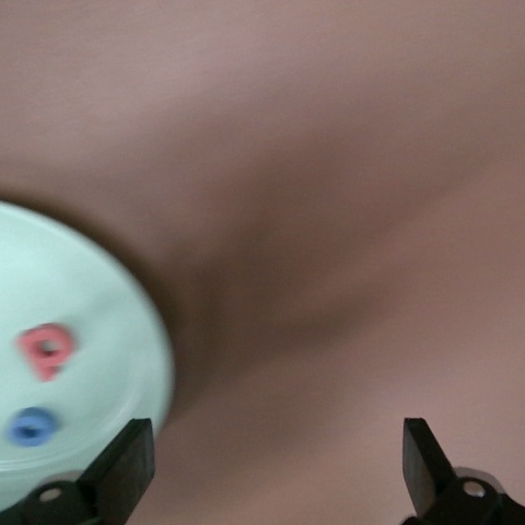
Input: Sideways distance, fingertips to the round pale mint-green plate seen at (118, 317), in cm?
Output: 9.6 centimetres to the left.
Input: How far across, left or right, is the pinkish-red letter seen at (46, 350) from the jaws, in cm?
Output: 13.8 centimetres to the left.
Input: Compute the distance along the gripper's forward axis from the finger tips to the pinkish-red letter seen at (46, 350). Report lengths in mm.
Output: Around 76 millimetres.
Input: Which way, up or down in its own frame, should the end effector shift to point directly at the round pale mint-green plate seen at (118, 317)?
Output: Up.
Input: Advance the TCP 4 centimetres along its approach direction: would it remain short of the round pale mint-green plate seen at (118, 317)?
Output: Yes.
